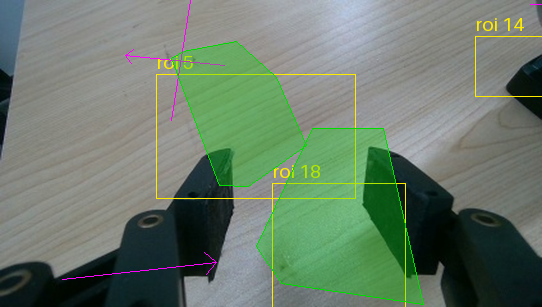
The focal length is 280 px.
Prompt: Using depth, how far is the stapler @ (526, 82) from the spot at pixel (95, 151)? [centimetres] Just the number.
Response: 27.9

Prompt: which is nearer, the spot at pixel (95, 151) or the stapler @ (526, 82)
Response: stapler @ (526, 82)

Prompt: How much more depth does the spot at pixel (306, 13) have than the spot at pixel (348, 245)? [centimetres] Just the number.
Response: 10.3

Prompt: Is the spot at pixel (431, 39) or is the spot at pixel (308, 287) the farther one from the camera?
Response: spot at pixel (431, 39)

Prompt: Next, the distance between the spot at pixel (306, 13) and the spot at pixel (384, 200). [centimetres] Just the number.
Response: 20.4

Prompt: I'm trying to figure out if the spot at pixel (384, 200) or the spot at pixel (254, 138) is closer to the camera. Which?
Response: spot at pixel (384, 200)

